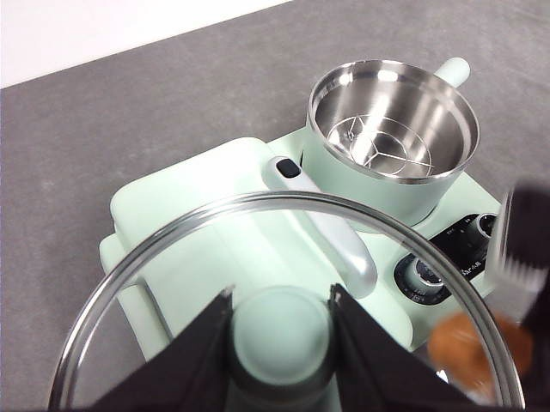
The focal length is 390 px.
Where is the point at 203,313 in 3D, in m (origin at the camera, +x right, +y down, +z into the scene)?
(-0.022, 0.031, 0.111)

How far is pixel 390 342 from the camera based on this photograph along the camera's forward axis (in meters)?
0.098

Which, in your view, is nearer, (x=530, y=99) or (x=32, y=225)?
(x=32, y=225)

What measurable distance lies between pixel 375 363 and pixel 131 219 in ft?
0.990

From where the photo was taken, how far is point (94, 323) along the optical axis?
14.7 centimetres

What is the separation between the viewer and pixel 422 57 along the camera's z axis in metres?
0.642

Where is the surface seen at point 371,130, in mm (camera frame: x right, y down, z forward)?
(96, -81, 417)

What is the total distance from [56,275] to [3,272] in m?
0.054

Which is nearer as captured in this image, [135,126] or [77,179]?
[77,179]

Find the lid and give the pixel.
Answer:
[172,249]

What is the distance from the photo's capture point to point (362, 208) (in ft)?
0.542

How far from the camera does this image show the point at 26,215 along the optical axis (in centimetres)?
44.0

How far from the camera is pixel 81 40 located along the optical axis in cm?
56.2

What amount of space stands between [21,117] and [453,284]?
0.574 m

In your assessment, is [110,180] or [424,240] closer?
[424,240]

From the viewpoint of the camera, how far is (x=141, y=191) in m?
0.365

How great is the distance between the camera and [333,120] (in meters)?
0.395

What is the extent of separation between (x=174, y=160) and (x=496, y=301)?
40.2 cm
